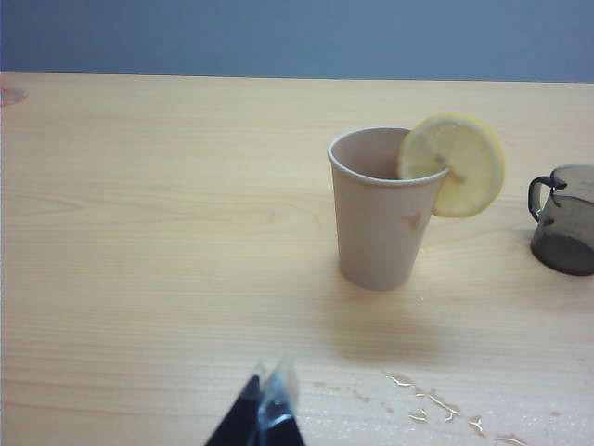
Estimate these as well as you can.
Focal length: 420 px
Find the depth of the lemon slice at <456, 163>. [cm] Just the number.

23.6

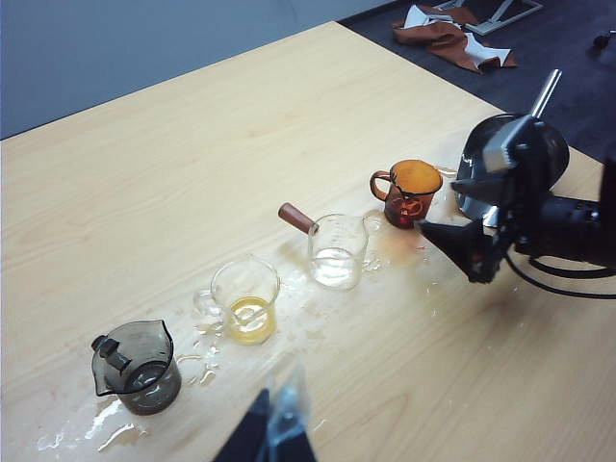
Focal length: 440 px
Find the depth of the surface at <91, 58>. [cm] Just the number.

169.6

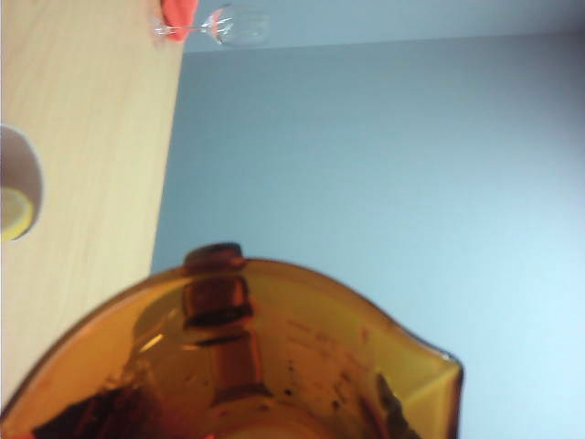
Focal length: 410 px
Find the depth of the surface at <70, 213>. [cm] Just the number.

48.7

